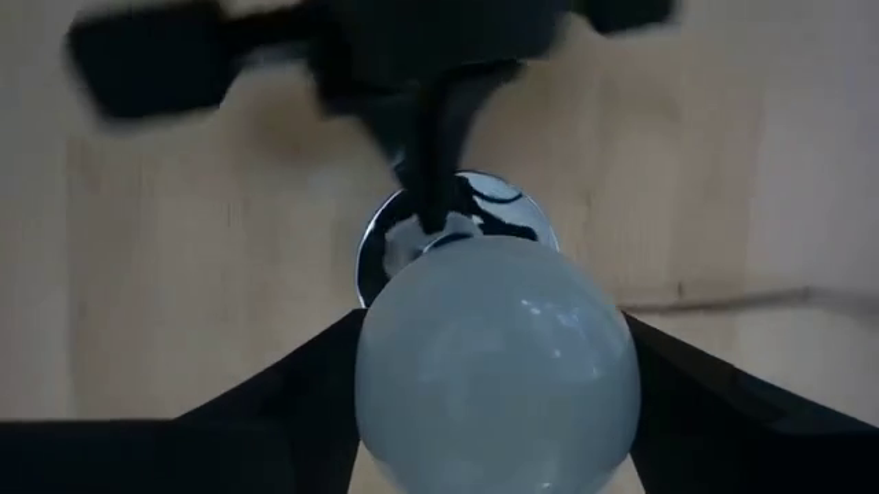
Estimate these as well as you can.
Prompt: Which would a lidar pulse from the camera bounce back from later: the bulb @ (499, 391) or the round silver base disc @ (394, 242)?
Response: the round silver base disc

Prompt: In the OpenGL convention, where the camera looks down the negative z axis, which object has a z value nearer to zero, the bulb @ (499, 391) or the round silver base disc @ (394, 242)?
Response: the bulb

